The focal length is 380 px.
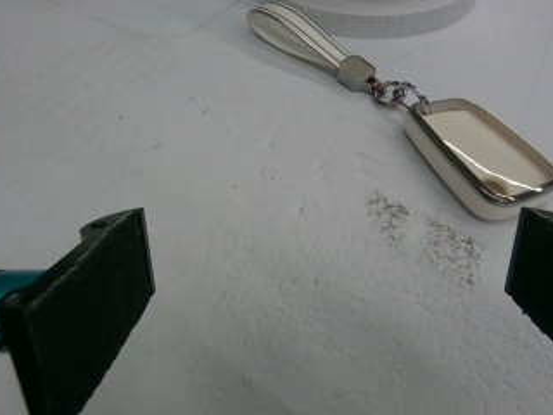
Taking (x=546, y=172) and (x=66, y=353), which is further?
(x=546, y=172)

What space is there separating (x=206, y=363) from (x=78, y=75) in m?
0.186

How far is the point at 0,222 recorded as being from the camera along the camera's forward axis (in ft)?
0.533

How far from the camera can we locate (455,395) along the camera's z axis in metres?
0.117

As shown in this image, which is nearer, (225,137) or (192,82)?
(225,137)

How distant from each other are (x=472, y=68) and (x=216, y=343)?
0.206m

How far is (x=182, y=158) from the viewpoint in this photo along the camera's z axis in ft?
0.595

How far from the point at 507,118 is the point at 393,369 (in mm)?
145

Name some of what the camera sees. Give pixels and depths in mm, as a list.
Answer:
- fob [483,151]: 162 mm

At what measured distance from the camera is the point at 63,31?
251mm

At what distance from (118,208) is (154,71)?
9.9cm

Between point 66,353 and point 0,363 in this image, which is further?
point 0,363

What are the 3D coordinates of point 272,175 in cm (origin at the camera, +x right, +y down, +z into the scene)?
(-0.2, -1.5, 17.3)

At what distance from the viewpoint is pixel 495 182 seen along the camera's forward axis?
0.492ft

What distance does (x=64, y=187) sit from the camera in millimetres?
172

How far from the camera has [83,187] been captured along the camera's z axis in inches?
6.77

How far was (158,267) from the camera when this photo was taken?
0.148m

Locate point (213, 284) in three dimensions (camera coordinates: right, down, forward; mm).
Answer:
(-24, 29, 143)
